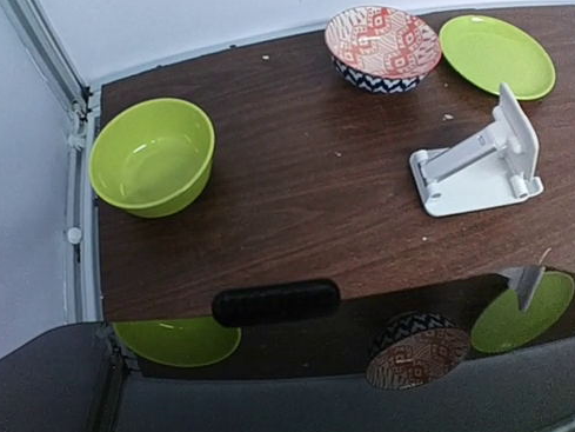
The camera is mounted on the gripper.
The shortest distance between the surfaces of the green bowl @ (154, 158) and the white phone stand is 169 mm.
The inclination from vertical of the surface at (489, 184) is 86 deg.
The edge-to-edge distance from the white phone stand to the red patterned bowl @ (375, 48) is 56 mm.
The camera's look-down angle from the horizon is 63 deg.
